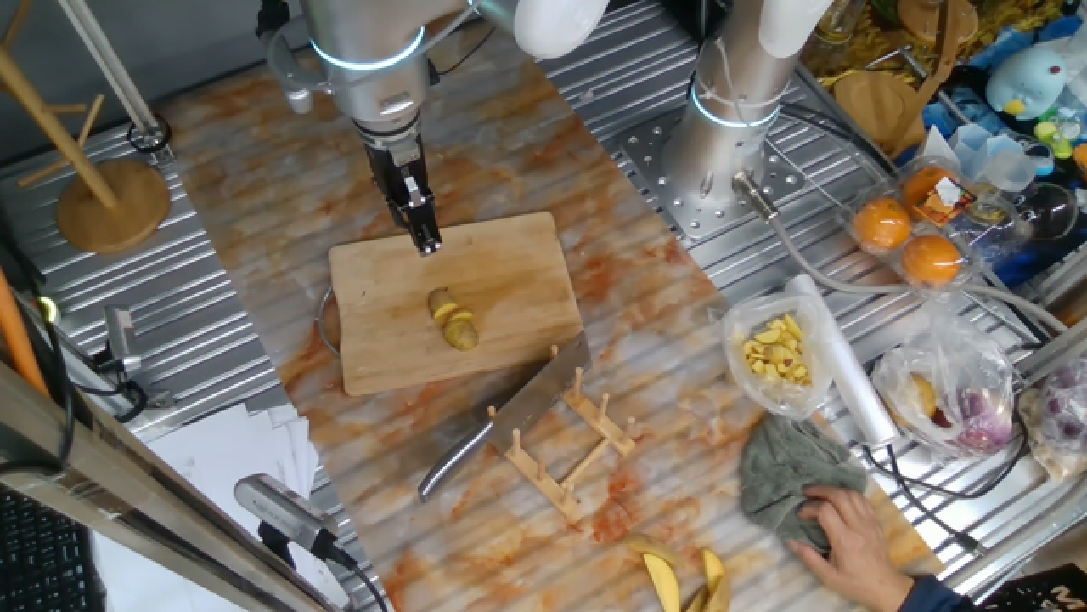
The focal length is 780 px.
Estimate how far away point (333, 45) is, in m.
0.66
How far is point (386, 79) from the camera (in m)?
0.70
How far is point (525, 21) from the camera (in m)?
0.62
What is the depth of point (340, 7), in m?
0.62
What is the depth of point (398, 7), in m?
0.64
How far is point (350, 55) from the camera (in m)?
0.67
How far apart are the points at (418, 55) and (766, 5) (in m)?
0.42
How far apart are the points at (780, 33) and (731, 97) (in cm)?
12.9
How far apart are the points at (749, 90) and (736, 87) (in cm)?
1.8
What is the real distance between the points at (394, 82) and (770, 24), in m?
0.47
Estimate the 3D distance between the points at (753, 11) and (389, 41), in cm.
47.0
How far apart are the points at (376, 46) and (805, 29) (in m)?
0.55
